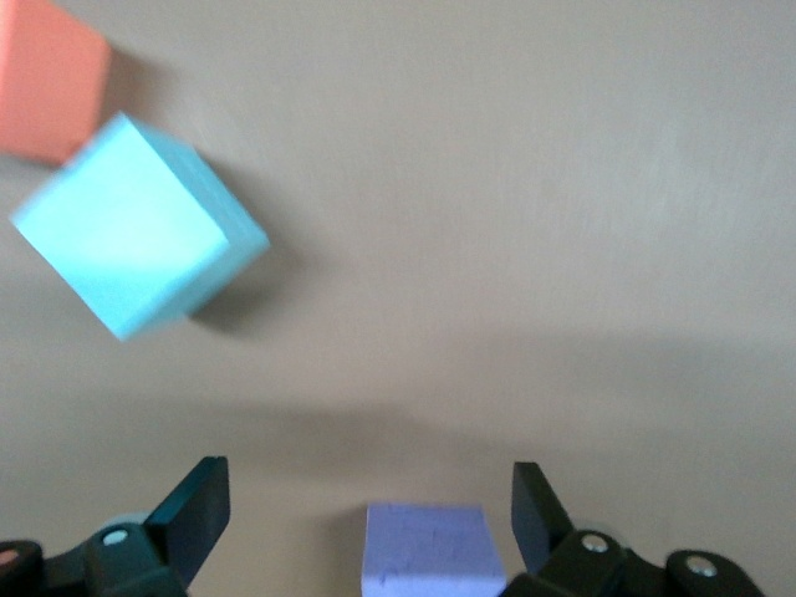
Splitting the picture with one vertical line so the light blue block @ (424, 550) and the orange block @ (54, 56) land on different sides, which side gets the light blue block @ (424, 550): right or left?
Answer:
right
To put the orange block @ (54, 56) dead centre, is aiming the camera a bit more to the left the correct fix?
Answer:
yes
